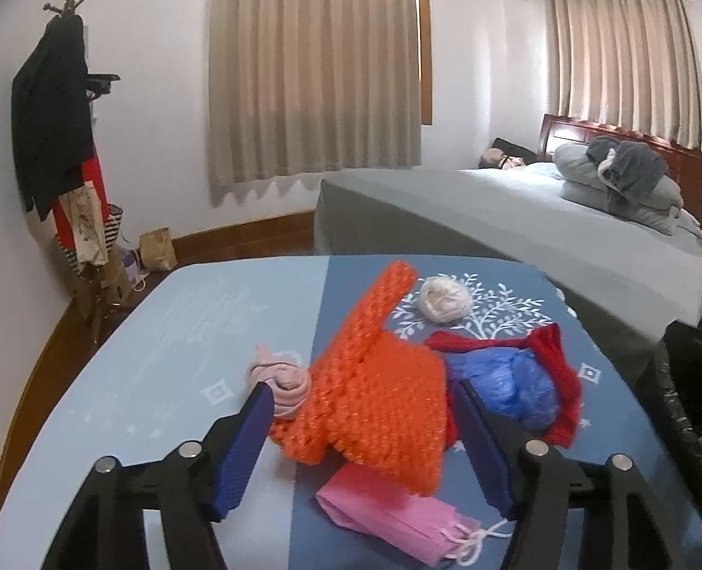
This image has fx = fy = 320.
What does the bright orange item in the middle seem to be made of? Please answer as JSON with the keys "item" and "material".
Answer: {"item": "bright orange item", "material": "knitted yarn"}
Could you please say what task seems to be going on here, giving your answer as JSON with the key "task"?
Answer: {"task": "handling or sorting soft items on a table with a two-armed robot"}
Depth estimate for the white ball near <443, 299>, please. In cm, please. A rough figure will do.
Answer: 31 centimeters
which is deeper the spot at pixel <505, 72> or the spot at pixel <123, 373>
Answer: the spot at pixel <505, 72>
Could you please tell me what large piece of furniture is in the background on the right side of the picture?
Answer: It is a bed with a wooden headboard.
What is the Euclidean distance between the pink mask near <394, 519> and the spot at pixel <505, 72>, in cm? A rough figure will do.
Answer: 345 centimeters
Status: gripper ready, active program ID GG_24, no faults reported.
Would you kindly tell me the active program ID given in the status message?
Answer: It is GG_24.
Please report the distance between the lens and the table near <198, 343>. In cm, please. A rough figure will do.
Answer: 30 centimeters
